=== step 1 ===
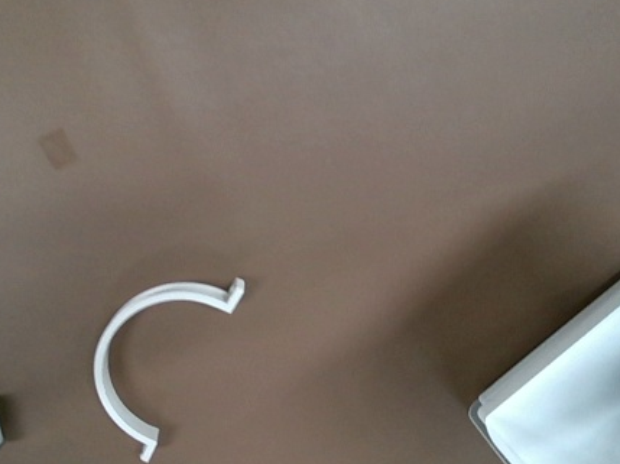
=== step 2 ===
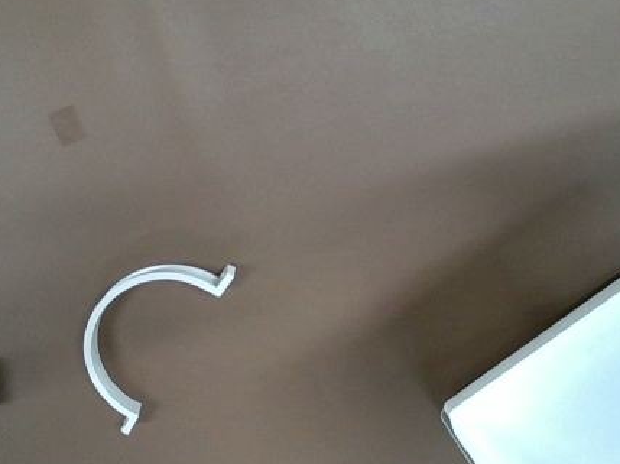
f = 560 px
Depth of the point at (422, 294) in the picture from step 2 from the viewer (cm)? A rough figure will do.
roughly 56 centimeters
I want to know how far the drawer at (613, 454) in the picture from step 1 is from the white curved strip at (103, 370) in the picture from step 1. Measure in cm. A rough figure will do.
roughly 46 centimeters
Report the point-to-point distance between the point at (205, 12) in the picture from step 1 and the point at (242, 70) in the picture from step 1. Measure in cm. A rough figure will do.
roughly 5 centimeters
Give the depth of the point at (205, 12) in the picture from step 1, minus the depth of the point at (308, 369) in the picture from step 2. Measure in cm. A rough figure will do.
-10 centimeters
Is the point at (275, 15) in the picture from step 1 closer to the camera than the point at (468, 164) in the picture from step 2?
yes
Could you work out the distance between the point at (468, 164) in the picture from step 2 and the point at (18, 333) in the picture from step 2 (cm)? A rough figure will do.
roughly 45 centimeters
